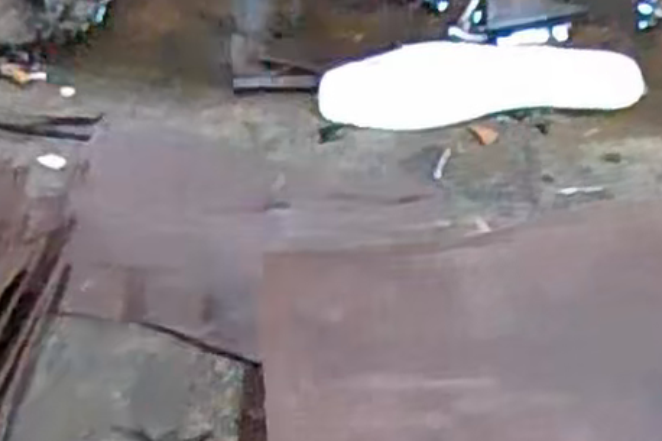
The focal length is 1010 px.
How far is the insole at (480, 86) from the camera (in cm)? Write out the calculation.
Endpoints: (317, 98), (639, 65)
True size ~ 24.6 cm
Size in pixels = sqrt((639 - 317)**2 + (98 - 65)**2) = 324 px
Distance from the camera = focal length * true size / size in pixels = 1010 * 24.6 / 324 = 76.7 cm
